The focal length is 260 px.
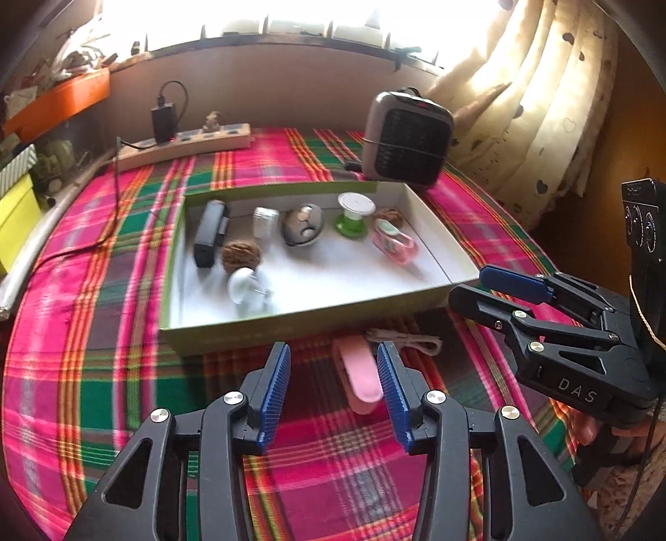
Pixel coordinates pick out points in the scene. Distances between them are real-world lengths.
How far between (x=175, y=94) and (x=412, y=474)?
70.3cm

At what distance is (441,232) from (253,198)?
18.6cm

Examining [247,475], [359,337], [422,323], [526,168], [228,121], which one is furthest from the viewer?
[526,168]

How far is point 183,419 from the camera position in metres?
0.067

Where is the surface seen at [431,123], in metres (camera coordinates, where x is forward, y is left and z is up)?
(0.264, -0.126, 0.203)

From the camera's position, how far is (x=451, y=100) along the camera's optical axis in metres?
0.464

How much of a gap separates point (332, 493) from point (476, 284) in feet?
0.631

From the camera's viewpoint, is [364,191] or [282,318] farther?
[364,191]

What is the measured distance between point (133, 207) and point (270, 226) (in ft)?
0.653

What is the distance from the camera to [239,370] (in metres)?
0.150

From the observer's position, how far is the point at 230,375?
0.147 m

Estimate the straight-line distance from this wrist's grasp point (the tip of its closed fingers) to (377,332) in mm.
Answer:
47

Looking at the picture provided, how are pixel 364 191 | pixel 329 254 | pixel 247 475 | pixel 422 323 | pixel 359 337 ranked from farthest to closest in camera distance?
pixel 364 191 → pixel 329 254 → pixel 422 323 → pixel 359 337 → pixel 247 475

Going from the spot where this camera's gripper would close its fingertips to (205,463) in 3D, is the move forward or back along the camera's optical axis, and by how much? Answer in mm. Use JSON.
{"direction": "back", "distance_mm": 83}

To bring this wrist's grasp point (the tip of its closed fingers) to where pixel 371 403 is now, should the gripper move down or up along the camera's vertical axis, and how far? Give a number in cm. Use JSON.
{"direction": "down", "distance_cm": 3.2}

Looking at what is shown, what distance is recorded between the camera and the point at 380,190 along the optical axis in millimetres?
272

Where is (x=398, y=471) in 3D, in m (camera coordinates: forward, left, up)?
(0.122, -0.040, -0.115)

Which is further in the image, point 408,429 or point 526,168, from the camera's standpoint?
point 526,168

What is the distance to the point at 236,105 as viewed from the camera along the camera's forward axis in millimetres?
438

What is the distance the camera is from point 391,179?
32.3 cm

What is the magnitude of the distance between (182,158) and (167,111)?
92mm

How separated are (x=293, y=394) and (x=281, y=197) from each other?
182 mm

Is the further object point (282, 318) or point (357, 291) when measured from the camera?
point (357, 291)

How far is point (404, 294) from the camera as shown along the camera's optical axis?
166 millimetres

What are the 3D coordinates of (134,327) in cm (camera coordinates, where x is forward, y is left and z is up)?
(15.0, 15.0, -3.4)

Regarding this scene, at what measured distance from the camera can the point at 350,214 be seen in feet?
0.772

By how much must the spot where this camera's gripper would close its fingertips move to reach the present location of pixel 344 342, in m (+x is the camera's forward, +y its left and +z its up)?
(0.026, -0.008, -0.002)
